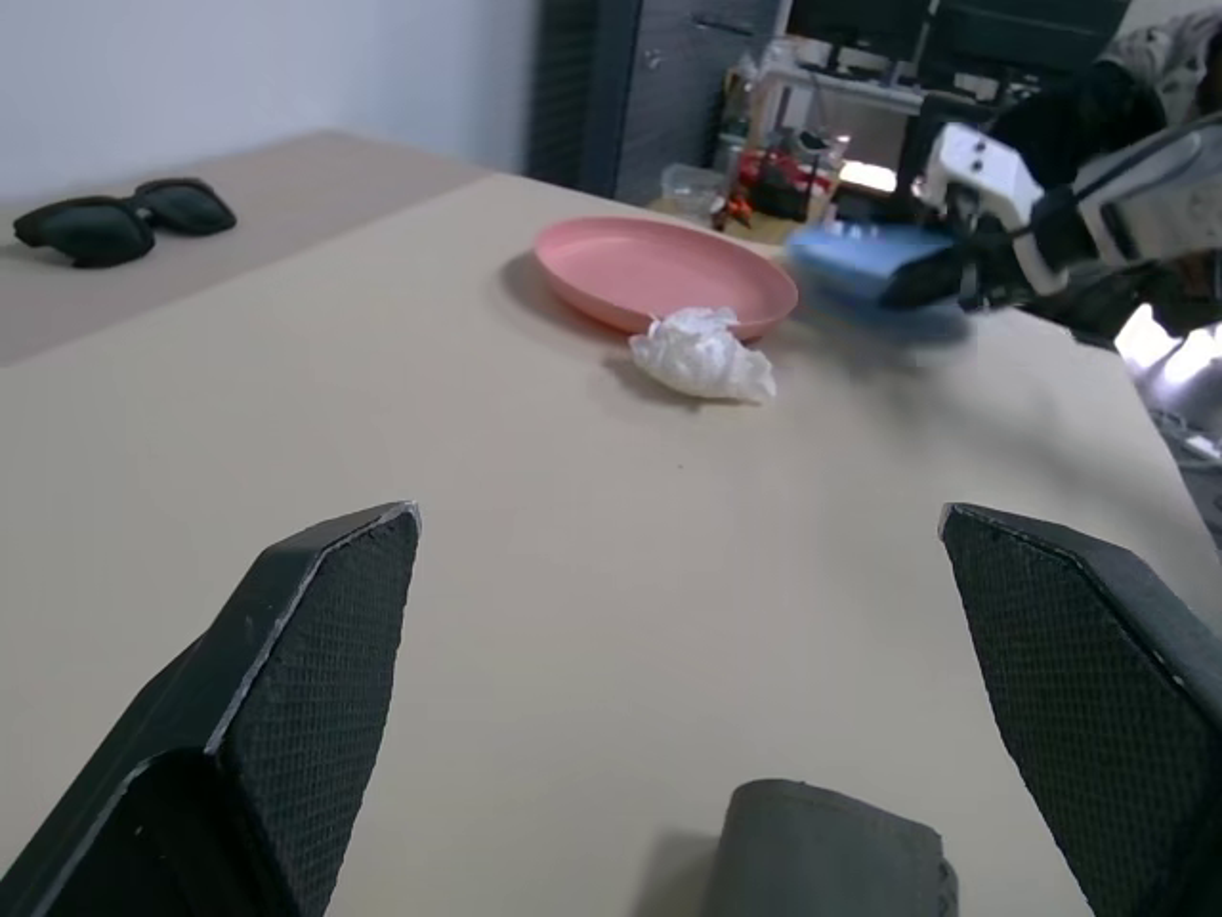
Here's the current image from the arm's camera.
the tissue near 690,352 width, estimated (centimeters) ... 7.5
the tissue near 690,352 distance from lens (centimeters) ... 41.7
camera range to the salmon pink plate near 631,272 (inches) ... 22.4
